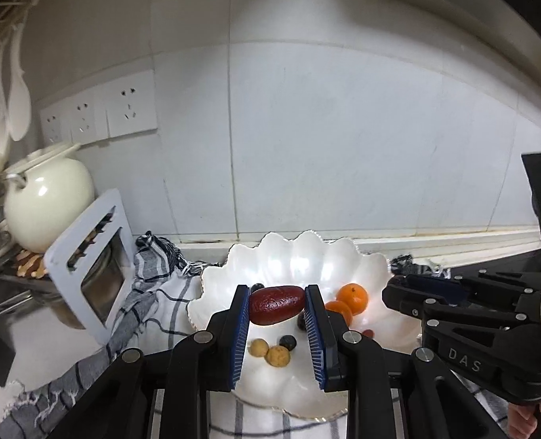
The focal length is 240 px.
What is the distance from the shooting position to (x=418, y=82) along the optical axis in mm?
280

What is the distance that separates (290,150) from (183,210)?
0.193m

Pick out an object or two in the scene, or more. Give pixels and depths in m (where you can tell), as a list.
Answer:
- white scalloped bowl (367,269): 0.344 m
- white rack (89,269): 0.239 m
- dark red date (276,303): 0.111 m
- cream pot (48,202)

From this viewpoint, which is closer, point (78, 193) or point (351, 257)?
point (78, 193)

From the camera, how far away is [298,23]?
24.6cm

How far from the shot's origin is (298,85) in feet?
0.958

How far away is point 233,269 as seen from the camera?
336mm

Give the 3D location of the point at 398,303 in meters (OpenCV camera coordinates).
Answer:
(0.089, 0.058, 0.146)

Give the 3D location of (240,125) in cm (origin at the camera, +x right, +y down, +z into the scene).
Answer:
(-4.2, -13.1, 31.8)

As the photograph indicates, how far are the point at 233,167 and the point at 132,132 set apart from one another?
0.549ft

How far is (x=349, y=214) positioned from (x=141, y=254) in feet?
1.164

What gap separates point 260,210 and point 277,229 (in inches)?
1.81

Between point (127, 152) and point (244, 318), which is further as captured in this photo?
point (127, 152)

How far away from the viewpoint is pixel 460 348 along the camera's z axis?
0.070m

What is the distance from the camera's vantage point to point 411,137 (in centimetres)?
32.7

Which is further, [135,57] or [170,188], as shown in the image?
[170,188]

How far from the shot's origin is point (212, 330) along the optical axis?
0.272ft

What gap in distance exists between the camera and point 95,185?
1.126 feet
